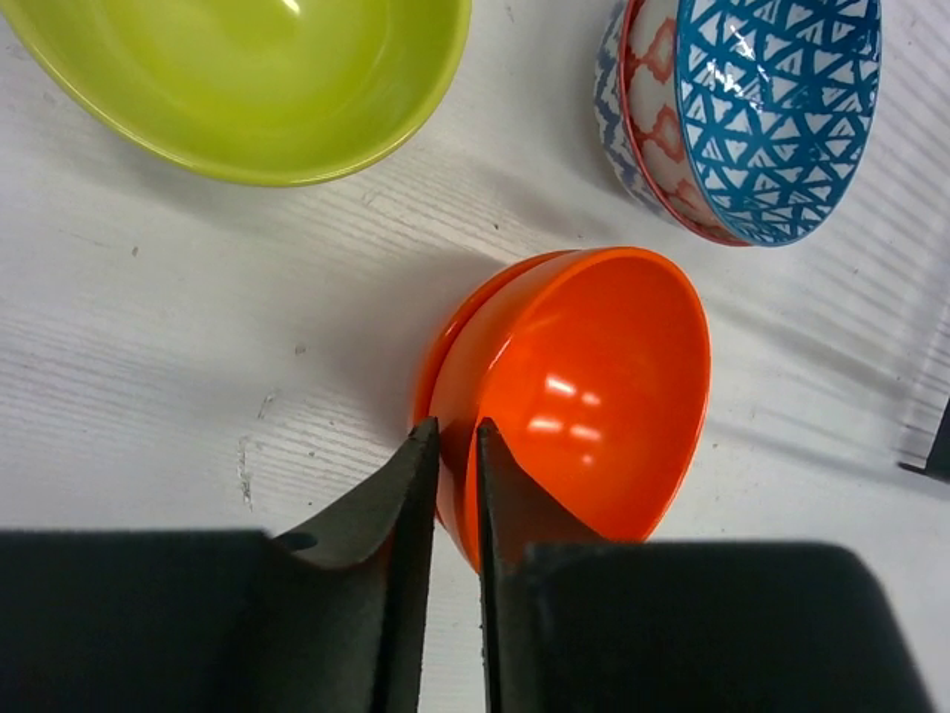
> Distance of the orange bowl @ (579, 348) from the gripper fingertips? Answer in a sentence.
The straight-line distance between the gripper tips and the orange bowl @ (579, 348) is 3.3 inches.
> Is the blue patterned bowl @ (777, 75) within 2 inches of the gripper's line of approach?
no
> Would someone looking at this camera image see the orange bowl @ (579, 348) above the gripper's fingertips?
Yes.
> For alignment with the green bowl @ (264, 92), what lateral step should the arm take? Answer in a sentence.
For the fingers to line up with the green bowl @ (264, 92), the hand should shift 2.3 inches left.
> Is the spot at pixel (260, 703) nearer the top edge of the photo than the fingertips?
No.
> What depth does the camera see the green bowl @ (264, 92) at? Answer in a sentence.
The green bowl @ (264, 92) lies at roughly 6.8 inches from the camera.
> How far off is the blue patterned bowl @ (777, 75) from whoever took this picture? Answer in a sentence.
The blue patterned bowl @ (777, 75) is at a depth of 9.3 inches.
